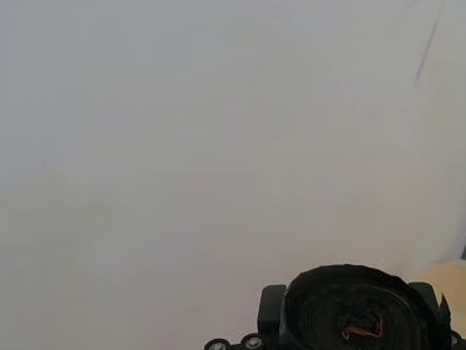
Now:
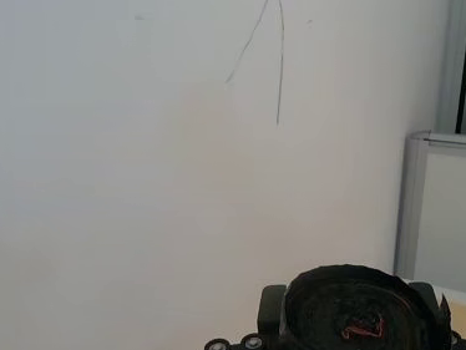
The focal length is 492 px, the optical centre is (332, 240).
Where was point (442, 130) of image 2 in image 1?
out of view
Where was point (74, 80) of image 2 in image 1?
[289, 4]
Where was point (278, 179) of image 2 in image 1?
[401, 138]
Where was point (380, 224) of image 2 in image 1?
[465, 208]
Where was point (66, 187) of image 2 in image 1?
[259, 97]
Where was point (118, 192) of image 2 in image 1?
[290, 112]
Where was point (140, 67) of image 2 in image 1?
[334, 5]
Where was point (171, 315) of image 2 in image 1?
[295, 235]
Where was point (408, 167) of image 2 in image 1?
out of view
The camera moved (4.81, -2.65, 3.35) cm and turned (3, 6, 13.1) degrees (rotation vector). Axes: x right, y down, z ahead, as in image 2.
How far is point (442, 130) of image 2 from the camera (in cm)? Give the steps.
In image 1: out of view, so can't triangulate
Depth by eye ~ 123.1 cm
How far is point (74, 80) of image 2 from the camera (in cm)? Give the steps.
In image 1: (289, 4)
Lens distortion: small
Corrected for the turn = (289, 4) rotated by (-3, -6, -13.1) degrees = (189, 52)
Disparity in x = 189 - 74 = 115 px
Pixels from centre = 189 - 332 = -143 px
Depth = (focal length * move right - pixels from centre * move ahead) / disparity = (492 * 4.81 - (-143) * 3.35) / 115 = (2366.52 - (-479.05)) / 115 = 2845.57 / 115 = 24.7 cm
